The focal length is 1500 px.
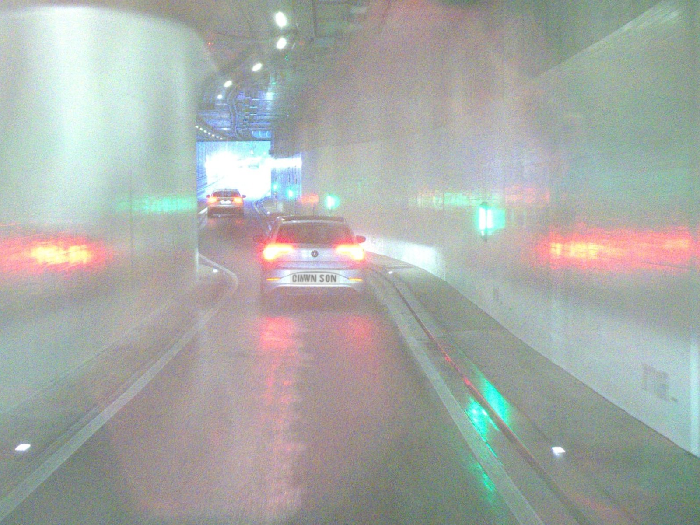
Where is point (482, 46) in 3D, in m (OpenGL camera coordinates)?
(2.12, 3.42, -23.94)

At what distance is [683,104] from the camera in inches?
393

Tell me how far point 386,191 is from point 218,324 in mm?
20157

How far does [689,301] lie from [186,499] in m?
3.69

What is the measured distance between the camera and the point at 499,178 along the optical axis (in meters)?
21.5

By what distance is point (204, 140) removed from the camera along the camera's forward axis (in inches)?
1111

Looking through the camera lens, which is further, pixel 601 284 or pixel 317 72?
pixel 317 72

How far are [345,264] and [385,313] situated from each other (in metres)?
0.98

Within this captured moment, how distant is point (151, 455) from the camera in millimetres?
10066

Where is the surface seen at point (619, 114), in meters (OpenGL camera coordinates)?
(2.23, 1.22, -12.44)

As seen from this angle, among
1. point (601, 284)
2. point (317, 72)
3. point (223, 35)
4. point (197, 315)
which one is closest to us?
point (601, 284)

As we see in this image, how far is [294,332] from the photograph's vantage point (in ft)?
75.9

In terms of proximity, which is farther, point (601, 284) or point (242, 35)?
point (242, 35)

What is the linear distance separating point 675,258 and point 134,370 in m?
6.70

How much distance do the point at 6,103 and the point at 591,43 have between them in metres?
5.42

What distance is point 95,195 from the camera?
1544 centimetres

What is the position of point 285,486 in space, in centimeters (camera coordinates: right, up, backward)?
(-39, -133, -893)

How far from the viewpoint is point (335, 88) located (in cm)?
4822

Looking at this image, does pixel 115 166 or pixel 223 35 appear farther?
pixel 223 35

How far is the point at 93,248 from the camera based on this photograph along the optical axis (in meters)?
15.3

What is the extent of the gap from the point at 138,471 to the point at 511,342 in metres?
8.99

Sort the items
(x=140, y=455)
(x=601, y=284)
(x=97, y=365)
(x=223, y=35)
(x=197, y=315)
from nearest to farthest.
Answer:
(x=140, y=455) < (x=601, y=284) < (x=97, y=365) < (x=197, y=315) < (x=223, y=35)

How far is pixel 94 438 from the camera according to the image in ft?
35.7
